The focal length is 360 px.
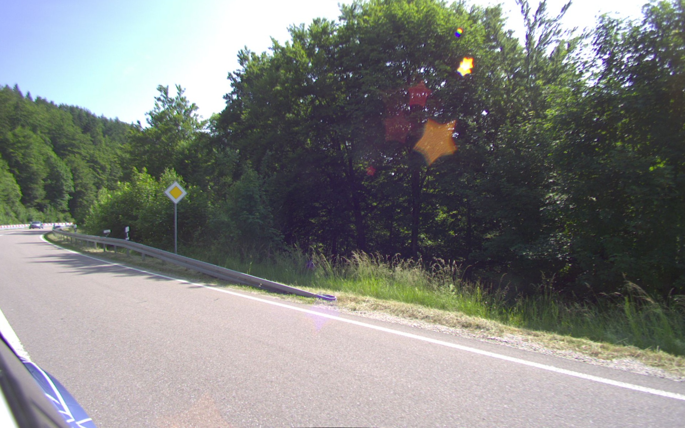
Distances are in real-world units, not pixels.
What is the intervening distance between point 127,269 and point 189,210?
7.36 meters

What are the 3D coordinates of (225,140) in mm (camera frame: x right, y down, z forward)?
(-11170, -7053, 35647)

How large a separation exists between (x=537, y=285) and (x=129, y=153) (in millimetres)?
64049

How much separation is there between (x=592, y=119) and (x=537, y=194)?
282cm

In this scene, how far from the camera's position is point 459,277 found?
20231 millimetres

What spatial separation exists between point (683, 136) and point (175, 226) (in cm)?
1944

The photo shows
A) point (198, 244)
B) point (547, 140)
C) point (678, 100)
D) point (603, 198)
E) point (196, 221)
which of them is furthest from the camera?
point (196, 221)

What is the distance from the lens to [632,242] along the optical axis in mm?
9637

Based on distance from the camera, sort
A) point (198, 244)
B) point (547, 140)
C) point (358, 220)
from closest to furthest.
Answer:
1. point (547, 140)
2. point (198, 244)
3. point (358, 220)

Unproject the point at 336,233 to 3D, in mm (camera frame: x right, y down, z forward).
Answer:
(-45, 1368, 24753)

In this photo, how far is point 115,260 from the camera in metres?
14.4

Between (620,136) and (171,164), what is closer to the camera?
(620,136)

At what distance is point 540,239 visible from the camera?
36.9ft

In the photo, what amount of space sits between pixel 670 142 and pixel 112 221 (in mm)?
26497

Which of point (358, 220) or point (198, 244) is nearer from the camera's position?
point (198, 244)

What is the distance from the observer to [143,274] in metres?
10.5

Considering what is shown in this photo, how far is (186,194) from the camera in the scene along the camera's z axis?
12.7m

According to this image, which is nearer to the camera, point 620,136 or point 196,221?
point 620,136

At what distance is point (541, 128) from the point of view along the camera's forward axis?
13458mm

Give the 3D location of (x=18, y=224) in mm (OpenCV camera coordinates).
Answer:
(-70677, 2613, 78941)

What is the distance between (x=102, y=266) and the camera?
487 inches

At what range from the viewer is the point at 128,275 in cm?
1022

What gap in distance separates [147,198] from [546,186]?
21.8 meters
